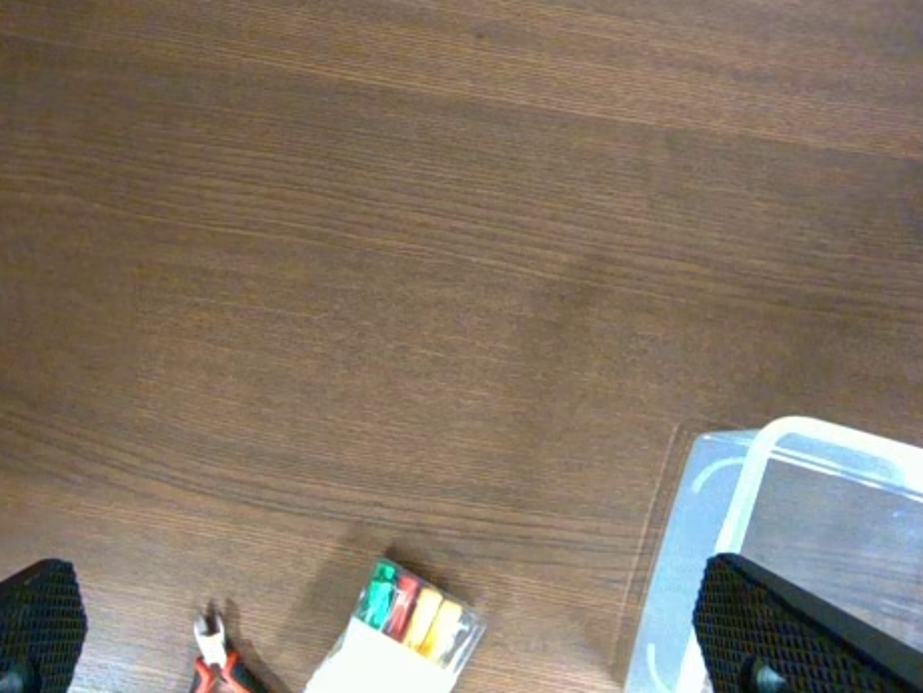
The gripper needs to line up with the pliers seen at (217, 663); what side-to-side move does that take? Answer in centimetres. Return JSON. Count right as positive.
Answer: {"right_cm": -10.2}
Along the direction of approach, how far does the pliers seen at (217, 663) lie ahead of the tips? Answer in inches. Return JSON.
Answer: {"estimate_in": 7.4}
